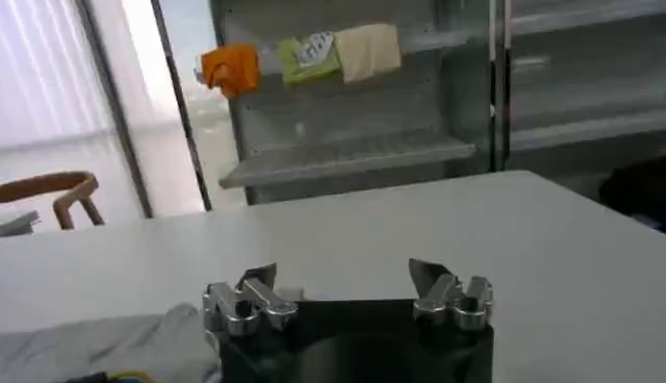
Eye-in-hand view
A straight line from the surface at (282, 68) to the surface at (154, 278) would be 85 centimetres long.
A straight line from the surface at (471, 121) to the surface at (492, 118) would be 16 centimetres long.
A straight line from the surface at (585, 353) to the surface at (524, 123) would be 145 centimetres long.
From the lens, the surface at (492, 118) is about 105 centimetres away.
When the surface at (154, 278) and the surface at (585, 353) are compared by distance to the camera, the closer is the surface at (585, 353).
